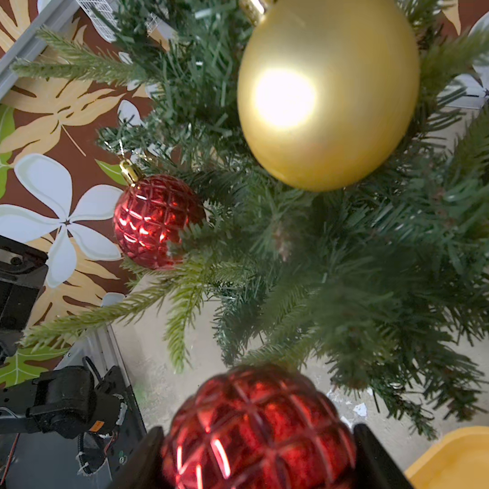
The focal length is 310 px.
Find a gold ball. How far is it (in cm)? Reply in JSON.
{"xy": [330, 63], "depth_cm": 8.2}
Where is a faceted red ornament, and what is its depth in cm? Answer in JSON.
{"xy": [258, 474], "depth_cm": 6.4}
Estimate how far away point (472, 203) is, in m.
0.135
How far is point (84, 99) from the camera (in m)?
0.592
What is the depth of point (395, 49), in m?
0.082
